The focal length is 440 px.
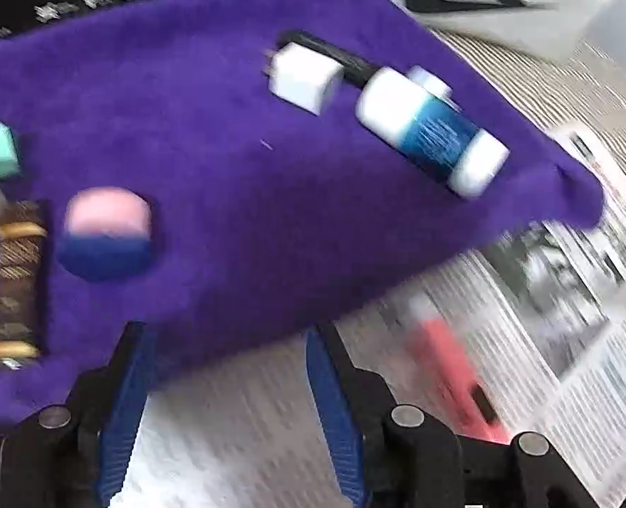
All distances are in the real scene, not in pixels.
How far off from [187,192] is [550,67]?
366 mm

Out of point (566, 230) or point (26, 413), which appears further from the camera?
point (566, 230)

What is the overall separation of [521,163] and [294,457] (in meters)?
0.178

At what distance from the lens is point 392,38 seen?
0.894 feet

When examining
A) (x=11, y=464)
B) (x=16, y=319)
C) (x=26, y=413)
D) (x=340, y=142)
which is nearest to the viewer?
(x=11, y=464)

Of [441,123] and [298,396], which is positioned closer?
[298,396]

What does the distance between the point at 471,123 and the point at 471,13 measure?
0.169 m

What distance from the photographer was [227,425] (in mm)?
151

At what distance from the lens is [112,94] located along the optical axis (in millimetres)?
221

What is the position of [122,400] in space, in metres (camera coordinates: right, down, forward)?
(-0.038, 0.031, 0.081)

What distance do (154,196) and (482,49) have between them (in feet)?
1.005

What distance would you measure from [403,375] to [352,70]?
17.9 centimetres

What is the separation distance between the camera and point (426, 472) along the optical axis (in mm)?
68

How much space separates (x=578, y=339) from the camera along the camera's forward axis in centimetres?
19.7

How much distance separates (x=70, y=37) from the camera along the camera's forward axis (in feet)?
0.680

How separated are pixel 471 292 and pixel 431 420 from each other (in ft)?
0.433

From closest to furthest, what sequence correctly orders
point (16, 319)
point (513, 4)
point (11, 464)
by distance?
1. point (11, 464)
2. point (16, 319)
3. point (513, 4)

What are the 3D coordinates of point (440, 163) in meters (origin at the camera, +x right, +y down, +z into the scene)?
(0.064, -0.043, 0.208)

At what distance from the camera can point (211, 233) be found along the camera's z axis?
185 mm

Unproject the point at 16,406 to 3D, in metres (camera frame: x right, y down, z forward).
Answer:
(-0.092, 0.052, 0.111)

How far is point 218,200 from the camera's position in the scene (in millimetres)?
195

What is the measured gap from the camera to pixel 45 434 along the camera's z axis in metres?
0.064
